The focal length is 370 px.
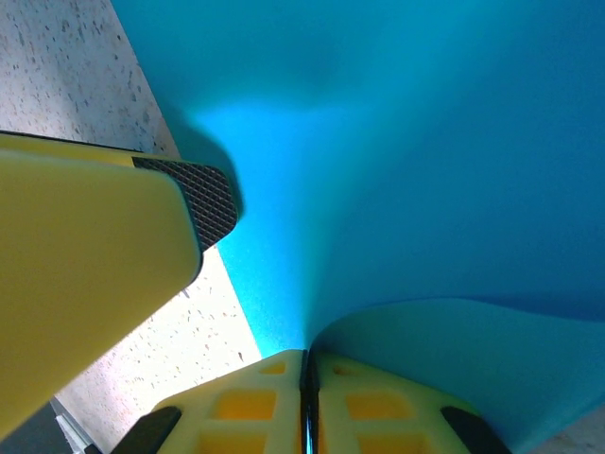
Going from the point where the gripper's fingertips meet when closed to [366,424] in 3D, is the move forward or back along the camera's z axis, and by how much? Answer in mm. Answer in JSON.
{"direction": "back", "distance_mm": 35}

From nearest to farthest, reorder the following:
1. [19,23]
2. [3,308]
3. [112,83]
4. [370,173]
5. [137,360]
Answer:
[3,308] < [370,173] < [112,83] < [19,23] < [137,360]

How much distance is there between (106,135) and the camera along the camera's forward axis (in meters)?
0.124

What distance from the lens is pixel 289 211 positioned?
0.079m

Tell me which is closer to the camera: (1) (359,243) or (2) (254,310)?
(1) (359,243)

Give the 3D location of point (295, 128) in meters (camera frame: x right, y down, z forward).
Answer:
(-0.002, -0.019, 0.069)

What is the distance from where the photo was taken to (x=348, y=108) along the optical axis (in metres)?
0.061

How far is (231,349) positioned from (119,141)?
7.7 cm

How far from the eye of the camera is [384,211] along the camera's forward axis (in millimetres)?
64

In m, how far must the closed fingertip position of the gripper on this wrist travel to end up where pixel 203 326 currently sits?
0.050

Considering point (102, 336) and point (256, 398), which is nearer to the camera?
point (102, 336)

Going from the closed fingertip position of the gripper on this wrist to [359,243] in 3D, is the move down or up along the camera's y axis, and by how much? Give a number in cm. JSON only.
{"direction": "up", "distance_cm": 3.2}

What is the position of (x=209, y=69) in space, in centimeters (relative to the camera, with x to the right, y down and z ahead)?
(-2.0, -3.5, 7.9)

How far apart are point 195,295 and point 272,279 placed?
0.044m

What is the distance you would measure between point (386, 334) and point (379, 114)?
4.2 cm

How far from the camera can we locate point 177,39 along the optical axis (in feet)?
0.269

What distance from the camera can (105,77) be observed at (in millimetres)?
111

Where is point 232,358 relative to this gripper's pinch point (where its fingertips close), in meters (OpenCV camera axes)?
(-0.025, 0.008, 0.030)

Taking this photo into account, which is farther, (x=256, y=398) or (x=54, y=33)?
(x=54, y=33)

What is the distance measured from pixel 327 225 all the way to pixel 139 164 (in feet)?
0.151

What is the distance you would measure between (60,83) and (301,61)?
4.54 inches

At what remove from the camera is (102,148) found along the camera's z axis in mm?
87

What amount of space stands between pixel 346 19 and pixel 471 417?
65 mm

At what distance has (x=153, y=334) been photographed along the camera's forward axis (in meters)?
0.164

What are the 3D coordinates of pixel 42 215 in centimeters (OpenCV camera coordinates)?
(-2.6, -0.2, 3.6)

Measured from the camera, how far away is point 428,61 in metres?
0.050

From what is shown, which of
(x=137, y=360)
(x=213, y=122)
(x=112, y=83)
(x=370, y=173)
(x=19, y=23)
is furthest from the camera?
(x=137, y=360)
